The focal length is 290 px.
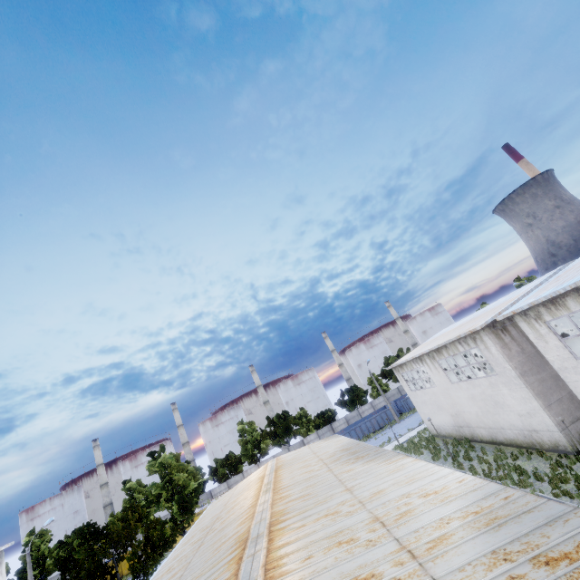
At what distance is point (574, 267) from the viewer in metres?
16.0

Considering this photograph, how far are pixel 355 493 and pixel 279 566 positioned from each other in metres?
4.08

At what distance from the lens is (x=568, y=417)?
16547mm

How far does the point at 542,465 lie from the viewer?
54.4 ft

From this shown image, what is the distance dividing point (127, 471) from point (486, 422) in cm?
8658

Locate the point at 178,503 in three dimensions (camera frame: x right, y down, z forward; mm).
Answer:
(-10151, 19514, 26516)

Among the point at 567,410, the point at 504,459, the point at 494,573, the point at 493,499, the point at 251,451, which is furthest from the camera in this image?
the point at 251,451

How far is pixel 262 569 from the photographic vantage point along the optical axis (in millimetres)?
7449

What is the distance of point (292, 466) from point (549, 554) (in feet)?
59.2

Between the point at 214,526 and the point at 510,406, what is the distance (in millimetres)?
19539

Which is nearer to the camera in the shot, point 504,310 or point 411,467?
point 411,467

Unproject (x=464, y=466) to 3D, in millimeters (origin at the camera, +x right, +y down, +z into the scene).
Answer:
(12708, 12840, 21125)

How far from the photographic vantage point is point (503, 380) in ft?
60.8

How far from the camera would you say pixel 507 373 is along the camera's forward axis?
59.1ft

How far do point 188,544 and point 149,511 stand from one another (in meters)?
45.0

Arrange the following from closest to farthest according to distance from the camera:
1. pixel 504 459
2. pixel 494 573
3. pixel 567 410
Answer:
pixel 494 573
pixel 567 410
pixel 504 459

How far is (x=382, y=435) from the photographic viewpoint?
42.3 metres

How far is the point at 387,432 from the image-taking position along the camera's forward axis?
4259 cm

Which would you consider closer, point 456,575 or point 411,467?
point 456,575

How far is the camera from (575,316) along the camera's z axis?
16.0 meters

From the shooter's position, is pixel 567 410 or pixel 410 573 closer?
pixel 410 573

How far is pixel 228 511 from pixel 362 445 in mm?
8955

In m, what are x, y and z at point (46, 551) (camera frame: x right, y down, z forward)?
(-39.46, 42.40, 47.03)
